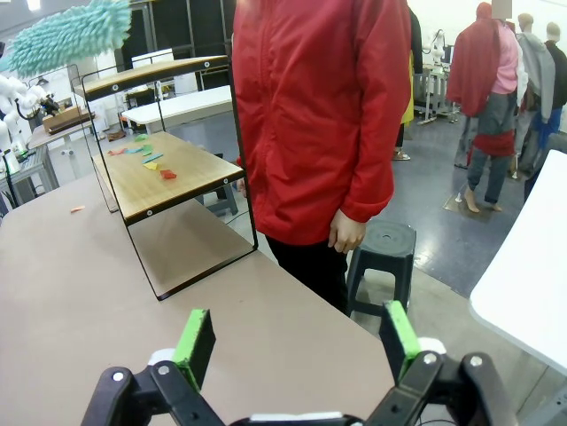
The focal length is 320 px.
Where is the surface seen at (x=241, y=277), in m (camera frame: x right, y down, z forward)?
(-0.073, 0.095, 0.535)

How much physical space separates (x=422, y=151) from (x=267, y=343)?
3272mm

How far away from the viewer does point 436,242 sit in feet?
6.149

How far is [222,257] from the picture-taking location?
0.584 meters

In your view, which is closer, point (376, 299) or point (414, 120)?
point (376, 299)

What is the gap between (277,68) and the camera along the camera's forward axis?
57.1 centimetres

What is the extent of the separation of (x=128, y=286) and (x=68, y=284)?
0.149m

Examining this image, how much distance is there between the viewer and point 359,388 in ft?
1.129

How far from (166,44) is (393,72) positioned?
21.147ft

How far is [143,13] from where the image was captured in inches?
185.33

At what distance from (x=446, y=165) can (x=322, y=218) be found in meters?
2.704

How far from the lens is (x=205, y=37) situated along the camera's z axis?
5.929m

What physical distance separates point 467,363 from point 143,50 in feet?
21.847

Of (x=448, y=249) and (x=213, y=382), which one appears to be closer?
(x=213, y=382)

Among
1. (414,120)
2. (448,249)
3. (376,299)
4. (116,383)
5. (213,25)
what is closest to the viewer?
(116,383)

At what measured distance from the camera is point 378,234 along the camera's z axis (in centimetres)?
134.9

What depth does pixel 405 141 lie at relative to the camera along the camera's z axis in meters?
3.464

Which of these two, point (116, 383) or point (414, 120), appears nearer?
point (116, 383)

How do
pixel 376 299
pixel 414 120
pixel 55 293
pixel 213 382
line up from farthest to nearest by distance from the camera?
pixel 414 120
pixel 376 299
pixel 55 293
pixel 213 382

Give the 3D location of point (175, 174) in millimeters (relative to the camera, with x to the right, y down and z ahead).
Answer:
(-184, -80, 519)

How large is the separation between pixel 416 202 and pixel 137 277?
2195mm

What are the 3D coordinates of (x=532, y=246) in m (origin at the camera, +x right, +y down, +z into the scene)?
(0.518, 0.052, 0.522)

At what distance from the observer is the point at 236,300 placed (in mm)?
490
